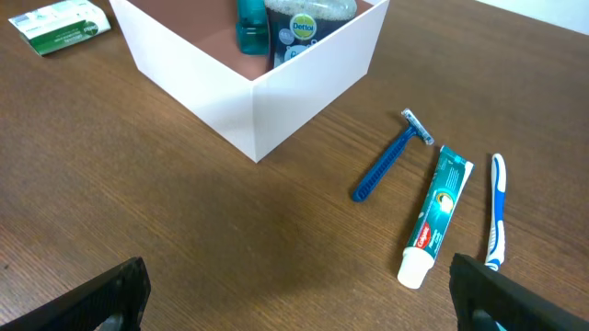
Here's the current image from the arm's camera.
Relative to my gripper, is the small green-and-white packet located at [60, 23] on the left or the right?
left

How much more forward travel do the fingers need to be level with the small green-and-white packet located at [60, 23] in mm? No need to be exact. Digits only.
308

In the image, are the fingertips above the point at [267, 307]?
yes

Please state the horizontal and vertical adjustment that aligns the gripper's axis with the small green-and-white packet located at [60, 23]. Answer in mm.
272 left, then 78 up

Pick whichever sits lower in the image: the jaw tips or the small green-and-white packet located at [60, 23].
the jaw tips

